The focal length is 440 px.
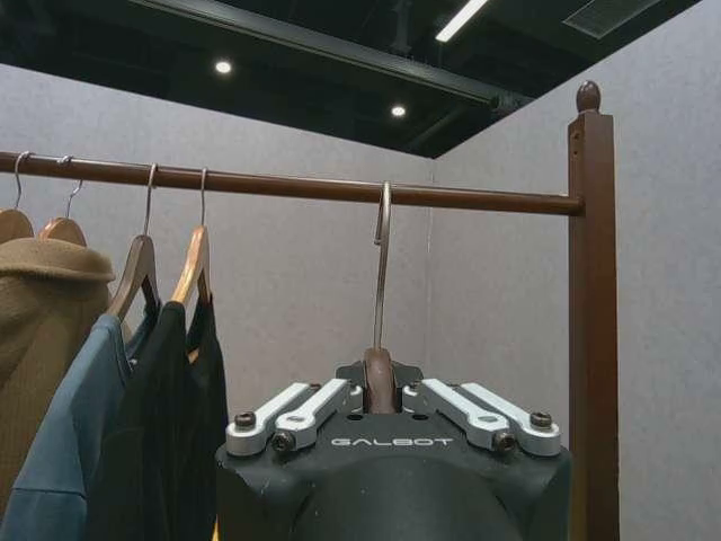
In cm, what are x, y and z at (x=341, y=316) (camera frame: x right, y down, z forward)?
(-7.3, 20.9, 215.6)

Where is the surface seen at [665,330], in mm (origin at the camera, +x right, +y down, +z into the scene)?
(801, 150, 1138)

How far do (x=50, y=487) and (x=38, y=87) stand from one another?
2057mm

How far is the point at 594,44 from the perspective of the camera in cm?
323.2

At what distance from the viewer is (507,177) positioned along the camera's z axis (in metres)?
1.685

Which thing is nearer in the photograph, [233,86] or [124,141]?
[124,141]

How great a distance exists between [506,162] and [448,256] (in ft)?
1.625

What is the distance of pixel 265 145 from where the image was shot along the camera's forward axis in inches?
80.28

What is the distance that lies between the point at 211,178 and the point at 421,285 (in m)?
1.752

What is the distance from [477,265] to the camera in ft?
5.997

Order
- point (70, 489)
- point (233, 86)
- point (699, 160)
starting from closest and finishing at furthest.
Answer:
point (70, 489), point (699, 160), point (233, 86)

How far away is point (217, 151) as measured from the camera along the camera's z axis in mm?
1991

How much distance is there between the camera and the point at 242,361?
197.4 centimetres

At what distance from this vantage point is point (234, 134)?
2.021 metres

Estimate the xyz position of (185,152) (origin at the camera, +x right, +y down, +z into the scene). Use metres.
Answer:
(-0.759, -0.534, 1.939)

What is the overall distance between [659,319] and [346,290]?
1327mm

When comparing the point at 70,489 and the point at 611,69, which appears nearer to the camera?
the point at 70,489

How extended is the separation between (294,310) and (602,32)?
9.592 ft

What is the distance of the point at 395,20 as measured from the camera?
3.377 m

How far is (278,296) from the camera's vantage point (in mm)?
2053

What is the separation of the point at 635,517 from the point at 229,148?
1991 mm

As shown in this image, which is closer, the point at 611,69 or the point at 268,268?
the point at 611,69

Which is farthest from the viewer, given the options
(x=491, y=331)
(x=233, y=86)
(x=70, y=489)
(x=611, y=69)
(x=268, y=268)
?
(x=233, y=86)
